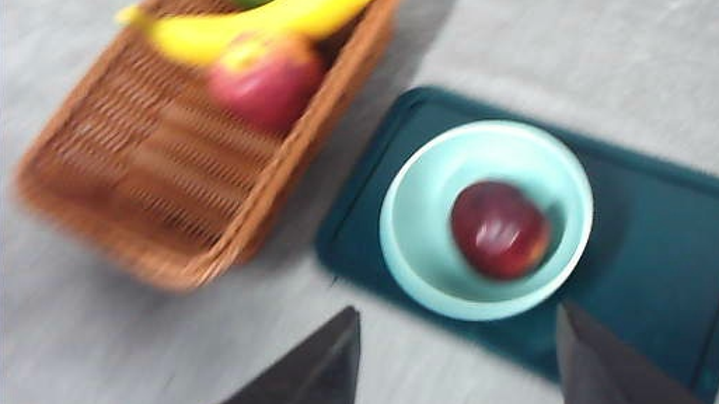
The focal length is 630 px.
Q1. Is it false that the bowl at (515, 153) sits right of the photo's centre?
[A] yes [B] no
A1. B

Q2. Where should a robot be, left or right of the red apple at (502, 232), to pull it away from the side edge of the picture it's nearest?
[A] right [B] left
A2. B

